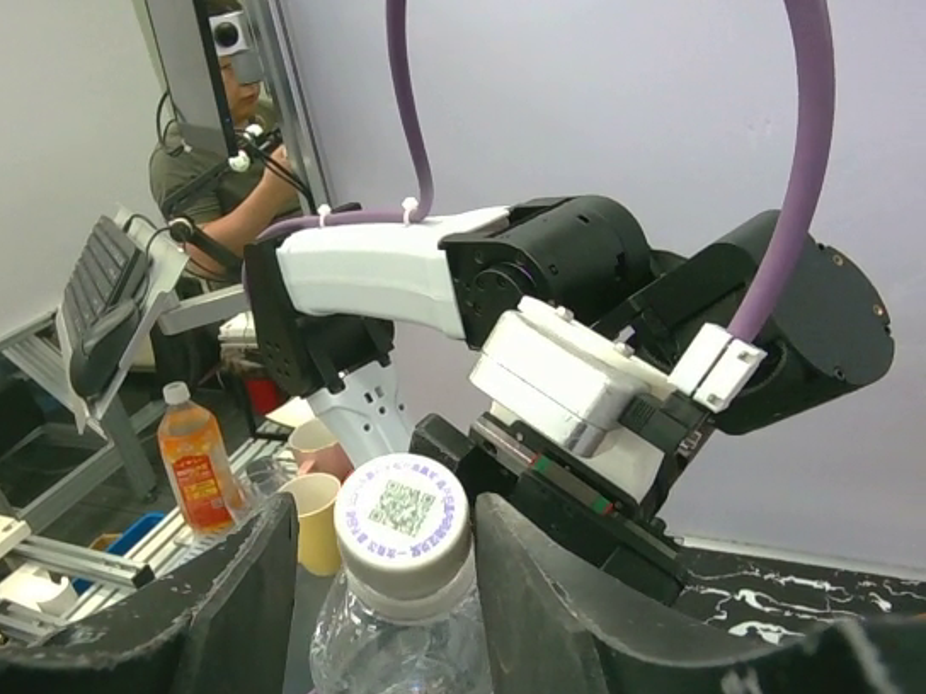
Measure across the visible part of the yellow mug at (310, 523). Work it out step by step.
Real span ≈ 11.6 cm
Opposite edges: (310, 473), (310, 572)
Span in pixels = 572 − 473 = 99 px
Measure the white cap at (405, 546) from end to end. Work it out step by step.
Real span ≈ 3.7 cm
Opposite edges: (395, 455), (413, 616)
Span in pixels = √((413 − 395)² + (616 − 455)²) = 162 px
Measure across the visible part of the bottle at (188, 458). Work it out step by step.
Real span ≈ 7.7 cm
Opposite edges: (165, 467), (223, 447)
Span in pixels = √((223 − 165)² + (467 − 447)²) = 61 px
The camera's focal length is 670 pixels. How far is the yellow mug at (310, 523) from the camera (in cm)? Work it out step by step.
Distance = focal length × real span / span in pixels = 670 × 11.6 / 99 = 78.5 cm
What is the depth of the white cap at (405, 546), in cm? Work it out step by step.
Distance = focal length × real span / span in pixels = 670 × 3.7 / 162 = 15.3 cm
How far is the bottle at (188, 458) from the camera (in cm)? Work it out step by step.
Distance = focal length × real span / span in pixels = 670 × 7.7 / 61 = 84.6 cm
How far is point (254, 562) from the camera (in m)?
0.10
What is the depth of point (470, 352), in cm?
80.9
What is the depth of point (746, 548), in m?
0.70
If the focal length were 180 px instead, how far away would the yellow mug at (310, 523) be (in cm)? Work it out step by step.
Distance = focal length × real span / span in pixels = 180 × 11.6 / 99 = 21.1 cm
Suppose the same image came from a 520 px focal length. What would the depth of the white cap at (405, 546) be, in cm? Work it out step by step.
Distance = focal length × real span / span in pixels = 520 × 3.7 / 162 = 11.9 cm
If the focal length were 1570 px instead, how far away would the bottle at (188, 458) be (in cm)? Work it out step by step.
Distance = focal length × real span / span in pixels = 1570 × 7.7 / 61 = 198.2 cm
